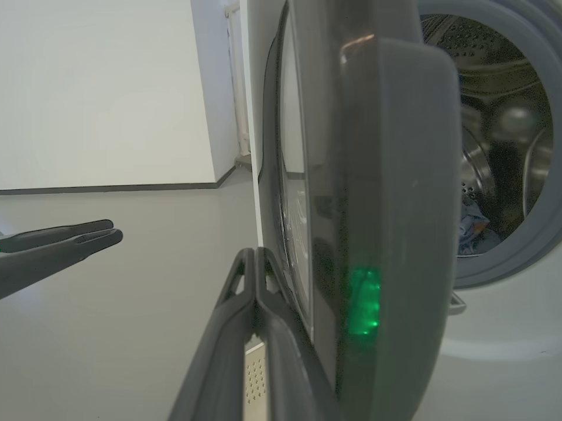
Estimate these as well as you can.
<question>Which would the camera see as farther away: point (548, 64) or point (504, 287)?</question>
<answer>point (504, 287)</answer>
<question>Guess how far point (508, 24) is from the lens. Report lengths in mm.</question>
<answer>232</answer>
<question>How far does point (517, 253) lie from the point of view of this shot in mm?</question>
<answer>282</answer>
